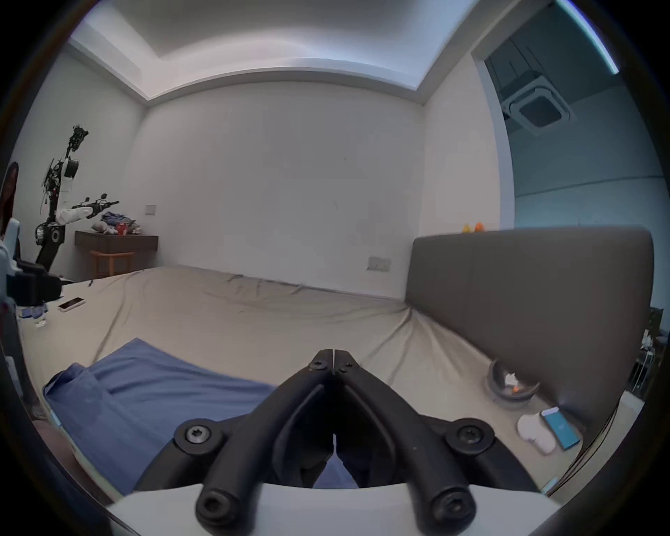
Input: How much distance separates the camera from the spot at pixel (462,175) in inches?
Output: Approximately 35.8 inches.
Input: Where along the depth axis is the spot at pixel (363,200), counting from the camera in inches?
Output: I'd estimate 55.6 inches.
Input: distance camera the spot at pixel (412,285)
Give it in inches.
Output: 52.9 inches from the camera.
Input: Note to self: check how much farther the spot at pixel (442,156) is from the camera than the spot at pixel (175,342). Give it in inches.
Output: Roughly 27.1 inches farther from the camera.
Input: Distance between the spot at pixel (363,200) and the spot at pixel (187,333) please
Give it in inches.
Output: 53.0 inches
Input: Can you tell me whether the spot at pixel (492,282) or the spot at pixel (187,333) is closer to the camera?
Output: The spot at pixel (187,333) is closer.
